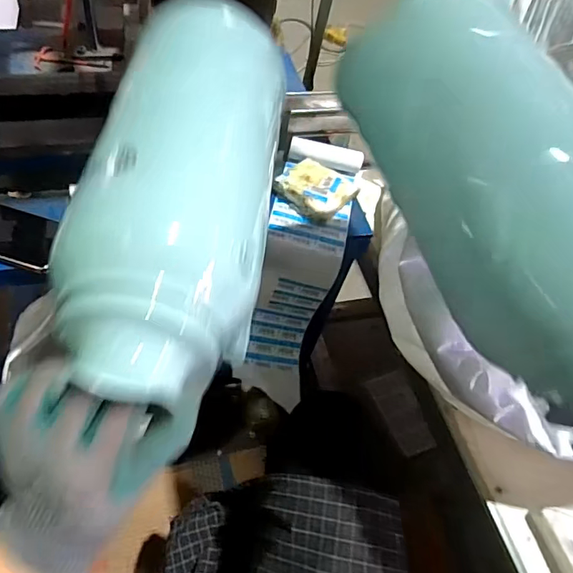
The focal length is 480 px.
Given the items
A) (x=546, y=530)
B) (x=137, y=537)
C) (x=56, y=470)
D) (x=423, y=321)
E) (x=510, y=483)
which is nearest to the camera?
(x=56, y=470)

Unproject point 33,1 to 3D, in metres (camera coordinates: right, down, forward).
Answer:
(-1.124, -1.263, 1.862)

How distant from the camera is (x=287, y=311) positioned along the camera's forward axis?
73.3cm

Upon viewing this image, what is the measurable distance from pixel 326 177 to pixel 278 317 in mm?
223

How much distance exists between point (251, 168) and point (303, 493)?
34.4 cm

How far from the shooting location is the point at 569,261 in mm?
334

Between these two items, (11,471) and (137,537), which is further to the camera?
(137,537)

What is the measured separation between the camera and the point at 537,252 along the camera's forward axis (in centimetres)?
34.0

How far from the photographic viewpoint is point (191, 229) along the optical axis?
1.023 ft

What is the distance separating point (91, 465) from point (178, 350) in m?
0.079

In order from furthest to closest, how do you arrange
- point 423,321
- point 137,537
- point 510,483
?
point 137,537 > point 510,483 > point 423,321

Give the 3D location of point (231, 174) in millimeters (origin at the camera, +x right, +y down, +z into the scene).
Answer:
(-45, -87, 357)

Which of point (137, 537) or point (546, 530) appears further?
point (137, 537)

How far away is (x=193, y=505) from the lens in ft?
2.285

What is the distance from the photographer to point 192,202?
0.319 metres

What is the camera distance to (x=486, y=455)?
62.7cm

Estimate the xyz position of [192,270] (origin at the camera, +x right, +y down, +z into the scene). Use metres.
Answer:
(-0.064, -0.012, 0.306)

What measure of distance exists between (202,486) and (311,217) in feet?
1.908

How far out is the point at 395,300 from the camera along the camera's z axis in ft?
1.831

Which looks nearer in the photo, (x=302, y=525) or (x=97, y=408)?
(x=97, y=408)

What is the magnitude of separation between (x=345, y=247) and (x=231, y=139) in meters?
0.321

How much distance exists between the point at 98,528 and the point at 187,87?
1.056 feet

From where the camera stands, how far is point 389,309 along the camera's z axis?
22.79 inches
